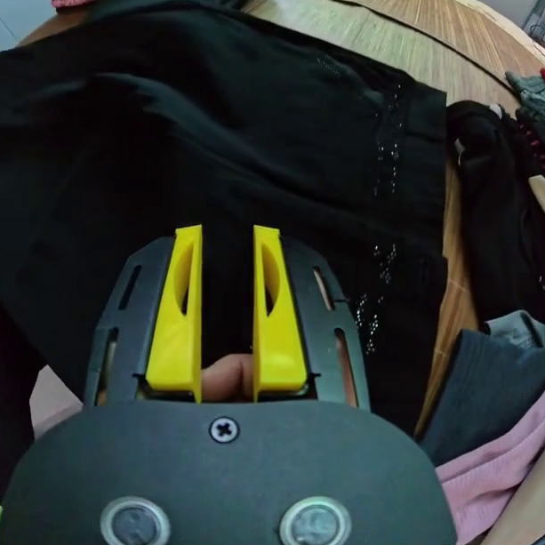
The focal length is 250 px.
Prompt: please estimate depth for the surface at (181, 335)
Measure in cm. Format: JSON
Response: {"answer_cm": 7.0}

Prompt: please estimate depth for the surface at (172, 364)
Measure in cm. Format: JSON
Response: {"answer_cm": 6.3}

Prompt: please estimate depth for the surface at (116, 228)
Measure in cm. Format: JSON
Response: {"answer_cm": 19.1}

Prompt: please estimate depth for the surface at (382, 405)
Measure in cm. Format: JSON
Response: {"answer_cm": 17.9}

Prompt: please estimate depth for the surface at (407, 238)
Measure in cm. Format: JSON
Response: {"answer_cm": 19.6}

Prompt: please estimate depth for the surface at (23, 290)
Measure in cm. Format: JSON
Response: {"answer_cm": 17.7}

Prompt: From this vantage point, how far off is the surface at (63, 275)? Measure in cm. Format: JSON
Response: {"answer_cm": 18.3}

Prompt: Can you estimate how far the surface at (172, 364) is from the surface at (23, 290)? Measure in cm. Format: JSON
Response: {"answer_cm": 25.9}

